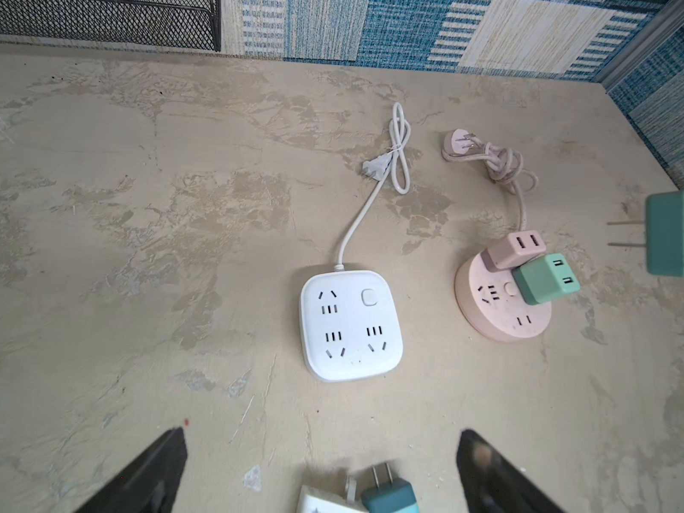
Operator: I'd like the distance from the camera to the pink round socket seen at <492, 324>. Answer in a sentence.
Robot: I'd say 32.2 centimeters.
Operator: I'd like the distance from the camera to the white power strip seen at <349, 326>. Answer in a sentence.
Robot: I'd say 28.5 centimeters.
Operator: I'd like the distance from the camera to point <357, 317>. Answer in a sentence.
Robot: I'd say 29.0 centimeters.
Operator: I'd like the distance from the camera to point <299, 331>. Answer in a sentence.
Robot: I'd say 30.2 centimeters.
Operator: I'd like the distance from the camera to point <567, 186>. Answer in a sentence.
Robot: I'd say 48.3 centimeters.
